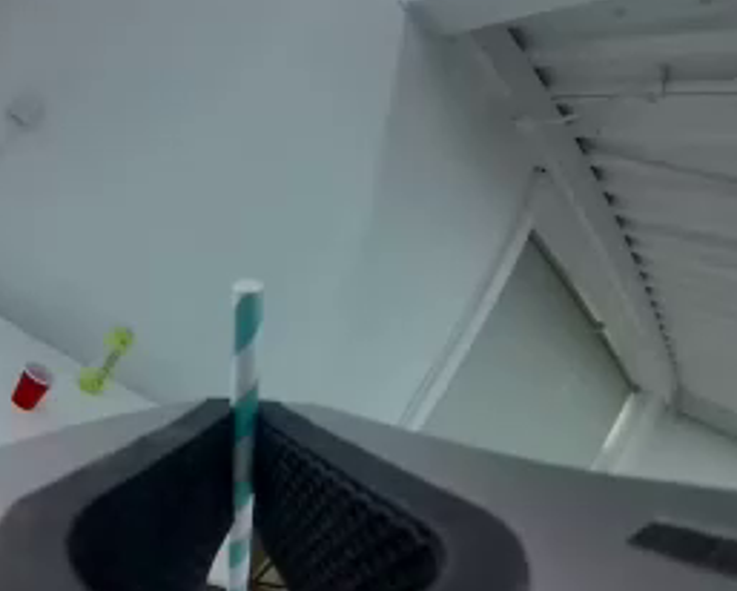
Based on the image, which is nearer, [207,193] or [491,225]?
[207,193]

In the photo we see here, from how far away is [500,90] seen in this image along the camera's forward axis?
1.748m

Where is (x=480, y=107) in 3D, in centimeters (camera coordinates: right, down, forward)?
(51.5, -78.6, 180.2)

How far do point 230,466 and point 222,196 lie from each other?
1.220m

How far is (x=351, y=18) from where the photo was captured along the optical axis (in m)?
1.298

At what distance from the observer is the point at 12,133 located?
79.1 cm

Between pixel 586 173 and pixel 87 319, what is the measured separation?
241.3cm

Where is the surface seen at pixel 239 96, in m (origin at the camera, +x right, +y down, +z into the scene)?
(-0.363, -0.588, 1.145)

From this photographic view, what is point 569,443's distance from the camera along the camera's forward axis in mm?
3985

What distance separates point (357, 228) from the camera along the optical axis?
5.125 ft

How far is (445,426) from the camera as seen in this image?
2588 millimetres

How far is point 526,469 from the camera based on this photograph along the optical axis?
88mm

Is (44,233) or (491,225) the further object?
(491,225)

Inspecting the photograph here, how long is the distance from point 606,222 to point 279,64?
219.3 cm

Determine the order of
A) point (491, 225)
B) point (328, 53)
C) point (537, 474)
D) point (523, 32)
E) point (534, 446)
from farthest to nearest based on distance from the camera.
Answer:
1. point (534, 446)
2. point (491, 225)
3. point (523, 32)
4. point (328, 53)
5. point (537, 474)

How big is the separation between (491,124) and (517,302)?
1169mm

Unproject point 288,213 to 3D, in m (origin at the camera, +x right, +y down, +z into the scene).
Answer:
(-0.253, -0.262, 1.368)

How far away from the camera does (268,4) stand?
1.104 meters

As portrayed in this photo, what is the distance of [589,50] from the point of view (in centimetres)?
157.0

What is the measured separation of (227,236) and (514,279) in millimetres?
1843

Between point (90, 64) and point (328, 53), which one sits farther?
point (328, 53)

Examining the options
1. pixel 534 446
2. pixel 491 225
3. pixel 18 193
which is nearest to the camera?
pixel 18 193

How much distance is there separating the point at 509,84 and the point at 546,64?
0.800ft
